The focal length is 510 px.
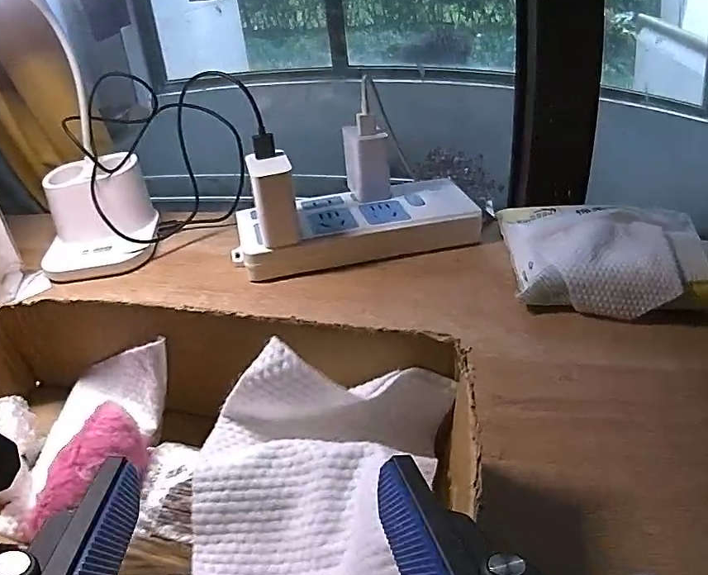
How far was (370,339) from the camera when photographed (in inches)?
8.62

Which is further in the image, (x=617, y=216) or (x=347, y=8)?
(x=347, y=8)

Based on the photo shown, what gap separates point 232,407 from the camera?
0.703 feet

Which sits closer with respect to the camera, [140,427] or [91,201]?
[140,427]

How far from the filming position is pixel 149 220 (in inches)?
16.71

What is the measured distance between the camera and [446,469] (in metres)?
0.21

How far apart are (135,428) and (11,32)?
371mm

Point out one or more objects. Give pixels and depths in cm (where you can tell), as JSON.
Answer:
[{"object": "shallow cardboard box", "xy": [463, 443]}, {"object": "white textured cloth", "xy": [289, 519], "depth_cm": 17.2}, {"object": "tissue pack", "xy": [605, 262], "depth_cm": 32.0}, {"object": "pink fluffy sponge", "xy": [92, 452]}]

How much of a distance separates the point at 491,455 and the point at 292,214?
0.673ft

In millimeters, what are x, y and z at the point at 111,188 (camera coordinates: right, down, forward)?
(-199, -86, 386)

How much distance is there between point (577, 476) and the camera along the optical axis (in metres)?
0.23

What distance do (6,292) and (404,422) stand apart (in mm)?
346

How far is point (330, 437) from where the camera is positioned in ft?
0.68

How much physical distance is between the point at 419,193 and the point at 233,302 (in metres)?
0.18

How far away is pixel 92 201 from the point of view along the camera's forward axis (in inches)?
14.39

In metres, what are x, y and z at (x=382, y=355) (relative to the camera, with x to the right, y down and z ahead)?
(0.013, 0.029, 0.220)

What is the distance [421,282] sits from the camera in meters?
0.36

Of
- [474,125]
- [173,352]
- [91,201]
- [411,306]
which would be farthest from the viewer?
[474,125]
